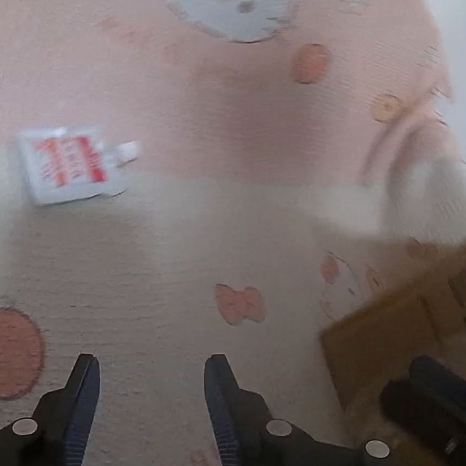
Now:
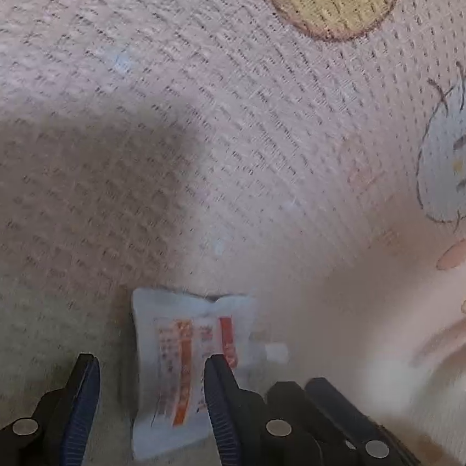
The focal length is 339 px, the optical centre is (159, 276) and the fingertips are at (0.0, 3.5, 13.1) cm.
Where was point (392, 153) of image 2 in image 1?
[148, 14]
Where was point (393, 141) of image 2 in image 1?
[142, 8]
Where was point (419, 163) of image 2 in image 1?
[178, 10]
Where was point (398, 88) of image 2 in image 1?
out of view
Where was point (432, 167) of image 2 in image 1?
[195, 7]
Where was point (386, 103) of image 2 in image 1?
out of view
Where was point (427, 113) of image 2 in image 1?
out of view
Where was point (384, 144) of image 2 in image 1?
[137, 12]
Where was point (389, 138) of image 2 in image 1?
[137, 7]
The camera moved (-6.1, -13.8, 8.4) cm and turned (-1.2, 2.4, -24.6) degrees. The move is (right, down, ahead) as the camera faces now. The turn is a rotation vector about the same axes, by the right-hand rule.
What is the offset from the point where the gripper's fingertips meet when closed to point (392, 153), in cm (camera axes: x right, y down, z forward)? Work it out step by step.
Match in image 1: (148, 14)
Lens distortion: too large to triangulate
Depth by eye ≈ 16.5 cm
Right of the camera ≈ 14.7 cm
Down from the camera ≈ -7.7 cm
From the fingertips = (right, down, depth) − fingertips = (14.7, -7.7, 16.5) − (0.0, 3.5, 13.1) = (14.7, -11.2, 3.4) cm
Would closing now pinch that exact spot? no
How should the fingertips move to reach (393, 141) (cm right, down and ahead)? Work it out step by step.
Match in image 1: (142, 8)
Lens distortion: too large to triangulate
Depth by eye ≈ 15.9 cm
Right of the camera ≈ 14.4 cm
Down from the camera ≈ -8.3 cm
From the fingertips = (right, down, depth) − fingertips = (14.4, -8.3, 15.9) − (0.0, 3.5, 13.1) = (14.4, -11.8, 2.8) cm
Would closing now pinch that exact spot? no
